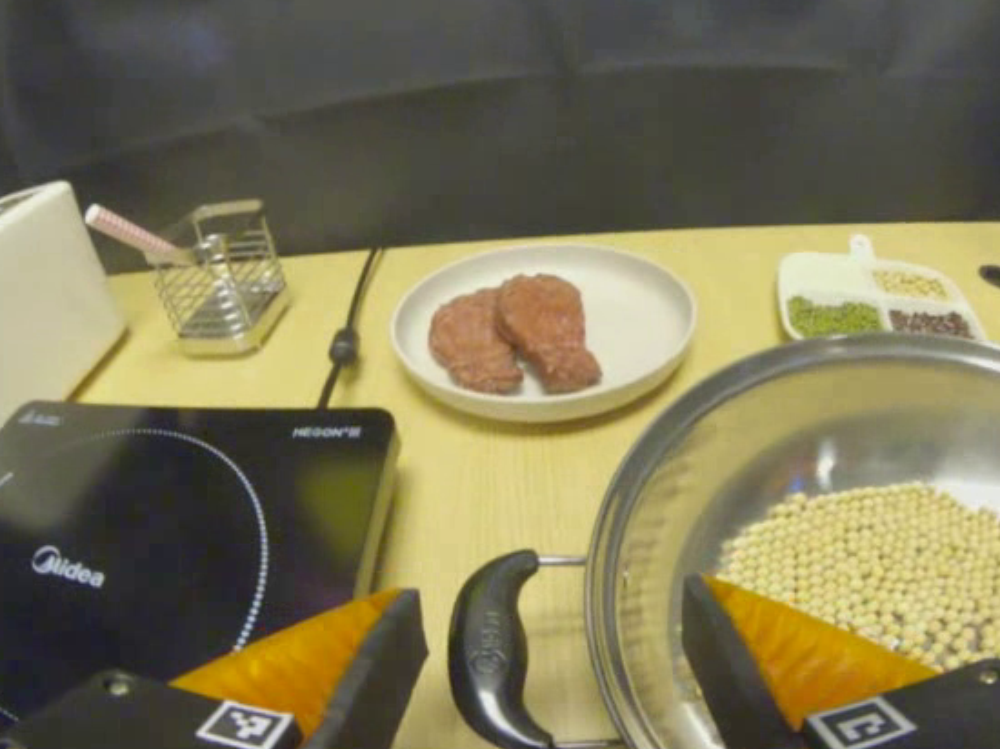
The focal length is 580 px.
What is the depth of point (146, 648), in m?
0.137
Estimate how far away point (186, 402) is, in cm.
36.7
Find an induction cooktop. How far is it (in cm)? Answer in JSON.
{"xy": [148, 529], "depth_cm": 19.1}
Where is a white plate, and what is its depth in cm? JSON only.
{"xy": [633, 293], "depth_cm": 45.7}
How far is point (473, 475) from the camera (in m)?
0.303
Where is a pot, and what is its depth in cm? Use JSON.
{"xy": [842, 411], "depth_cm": 25.4}
